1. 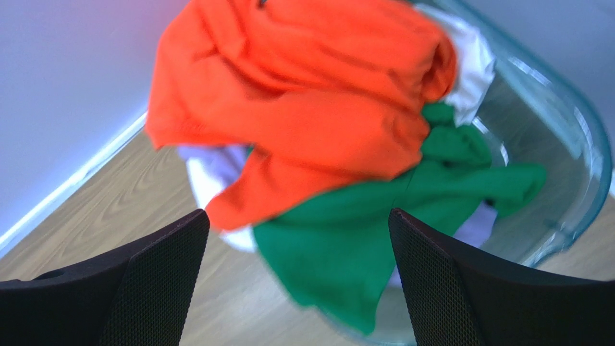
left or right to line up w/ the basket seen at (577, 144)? right
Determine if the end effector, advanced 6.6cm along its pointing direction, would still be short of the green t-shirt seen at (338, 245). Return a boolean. False
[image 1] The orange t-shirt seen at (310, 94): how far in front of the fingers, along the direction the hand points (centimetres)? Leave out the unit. 11.5
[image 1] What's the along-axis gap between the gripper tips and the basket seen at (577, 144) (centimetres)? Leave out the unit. 11.6
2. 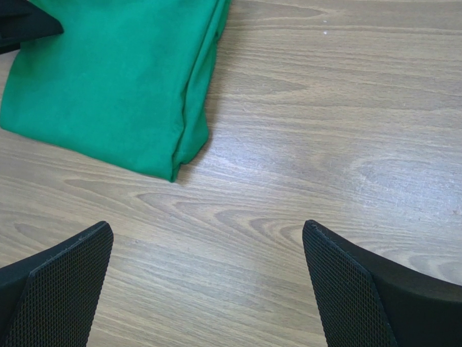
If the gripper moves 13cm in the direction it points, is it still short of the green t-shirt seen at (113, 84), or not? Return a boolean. True
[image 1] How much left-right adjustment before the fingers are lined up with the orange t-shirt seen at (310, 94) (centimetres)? 0.7 right
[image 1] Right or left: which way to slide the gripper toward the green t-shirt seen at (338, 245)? right
